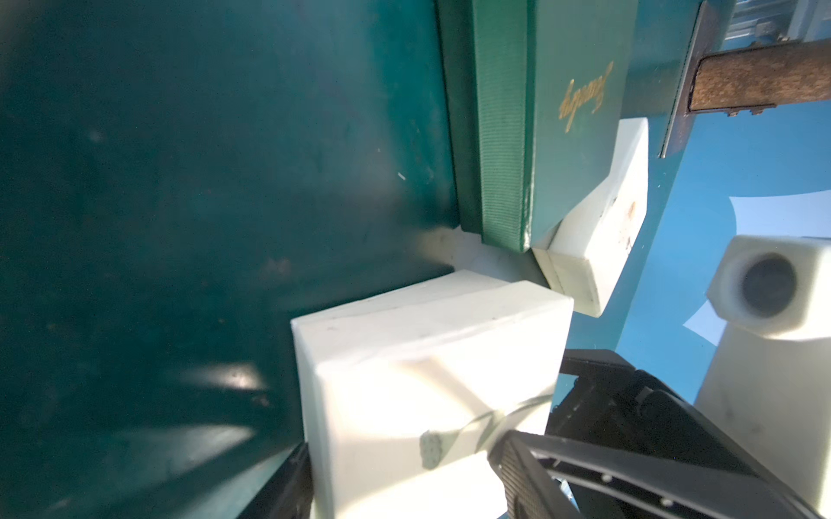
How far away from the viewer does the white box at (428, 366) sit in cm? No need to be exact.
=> Approximately 8 cm
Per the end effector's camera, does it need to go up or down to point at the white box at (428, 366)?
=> Up
